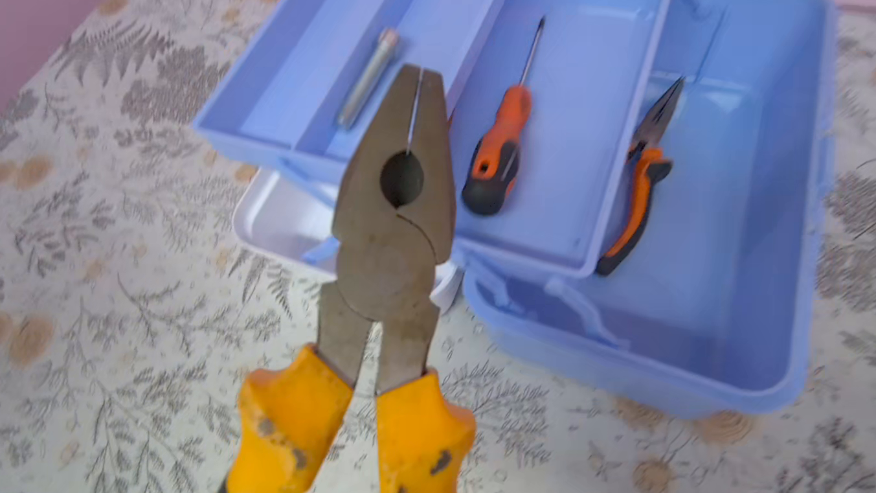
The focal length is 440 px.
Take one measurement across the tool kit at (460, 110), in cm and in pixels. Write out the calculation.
True size ≈ 30.9 cm
Opposite edges: (251, 44), (820, 225)
Apparent size = sqrt((820 - 251)^2 + (225 - 44)^2) = 597 px
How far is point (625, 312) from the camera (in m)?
0.28
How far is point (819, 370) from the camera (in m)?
0.25
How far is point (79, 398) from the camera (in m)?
0.32
